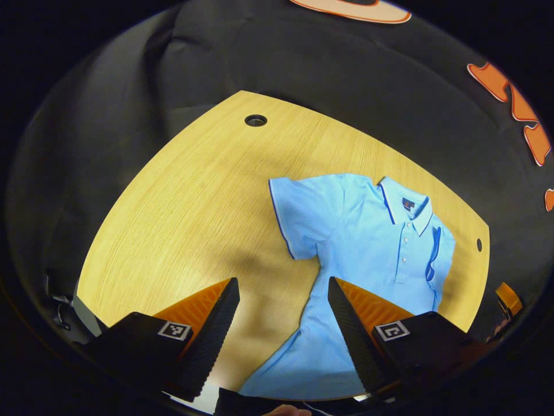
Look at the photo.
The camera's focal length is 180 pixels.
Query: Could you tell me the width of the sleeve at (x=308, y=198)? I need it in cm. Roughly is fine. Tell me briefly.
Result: A gripper closing on the sleeve at (x=308, y=198) needs an opening of about 12 cm.
